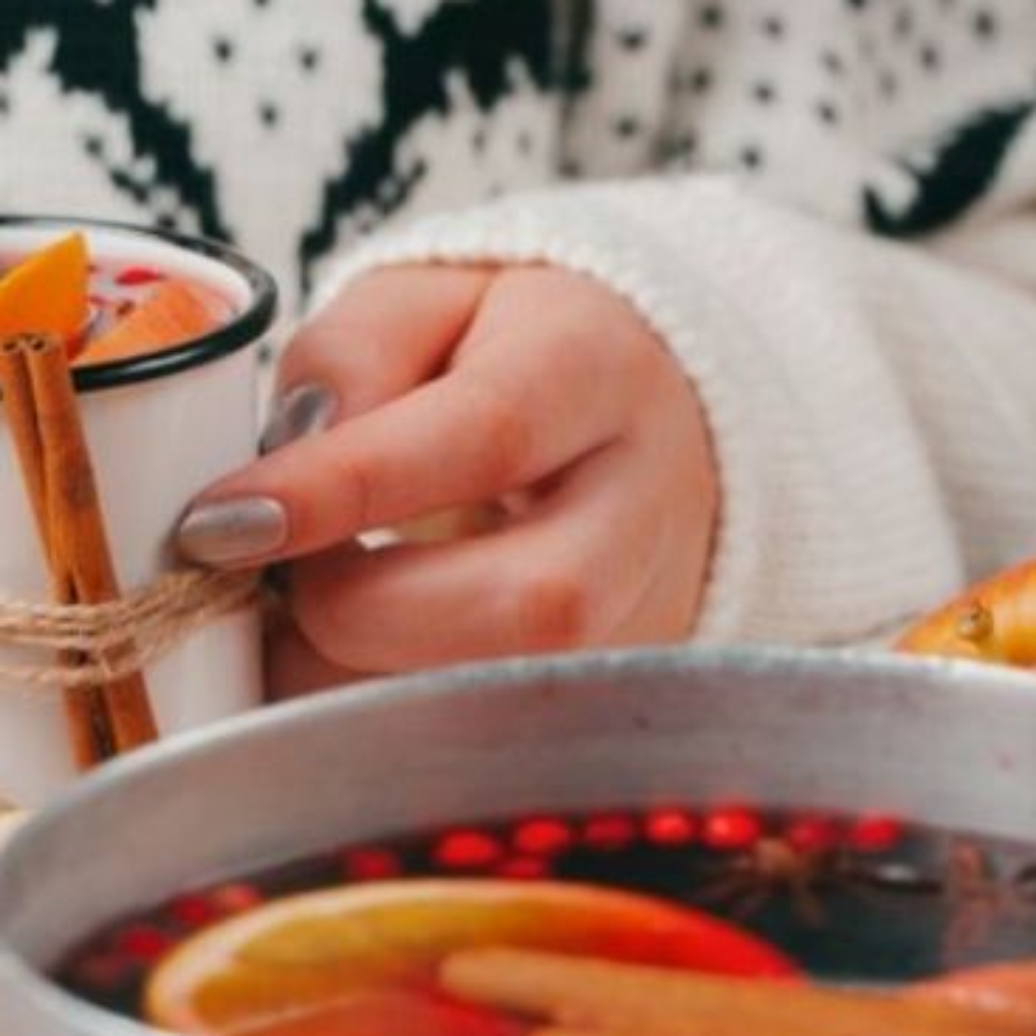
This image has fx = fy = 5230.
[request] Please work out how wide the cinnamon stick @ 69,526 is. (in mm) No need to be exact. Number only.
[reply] 10
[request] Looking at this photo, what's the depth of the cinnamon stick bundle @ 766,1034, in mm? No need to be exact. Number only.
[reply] 548
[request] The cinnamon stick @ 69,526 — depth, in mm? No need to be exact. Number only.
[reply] 736
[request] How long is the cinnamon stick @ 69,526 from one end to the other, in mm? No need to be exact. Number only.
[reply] 60
